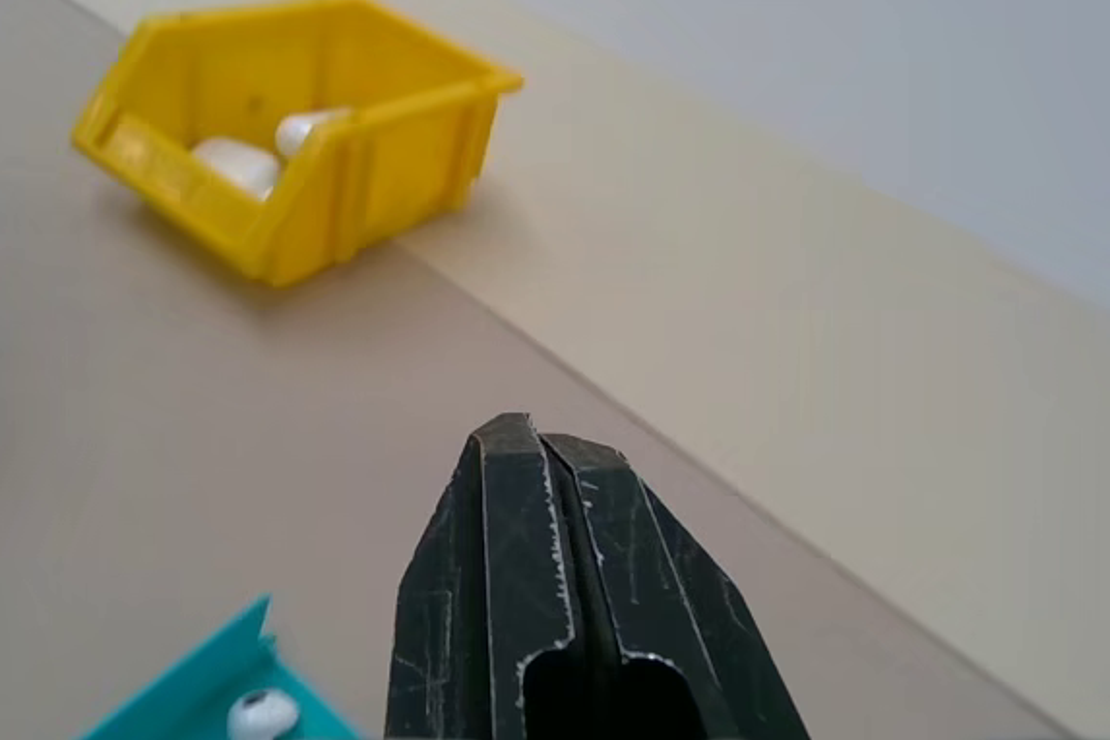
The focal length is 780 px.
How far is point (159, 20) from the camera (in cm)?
34.5
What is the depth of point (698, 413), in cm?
34.3
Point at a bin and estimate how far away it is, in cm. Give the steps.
Position in the image: (225, 72)
Edges: (126, 44), (450, 210)
Apparent size = √((450 − 126)² + (210 − 44)²) = 364 px
True size ≈ 17.1 cm
Distance from the camera = focal length × true size / apparent size = 780 × 17.1 / 364 = 36.6 cm
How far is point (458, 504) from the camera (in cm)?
7.2
